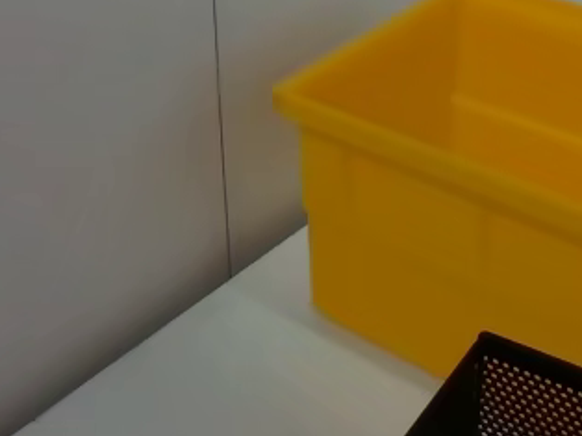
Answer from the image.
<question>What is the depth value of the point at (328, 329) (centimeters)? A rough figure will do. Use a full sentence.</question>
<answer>The camera depth at the point at (328, 329) is 50 cm.</answer>
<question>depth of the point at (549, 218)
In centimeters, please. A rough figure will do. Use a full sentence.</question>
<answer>The z-distance from the camera to the point at (549, 218) is 37 cm.</answer>
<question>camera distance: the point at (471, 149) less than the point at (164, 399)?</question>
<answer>No</answer>
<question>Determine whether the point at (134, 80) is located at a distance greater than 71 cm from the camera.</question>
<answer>No</answer>
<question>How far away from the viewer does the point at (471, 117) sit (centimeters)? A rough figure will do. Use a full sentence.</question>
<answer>The camera is separated from the point at (471, 117) by 53 cm.</answer>
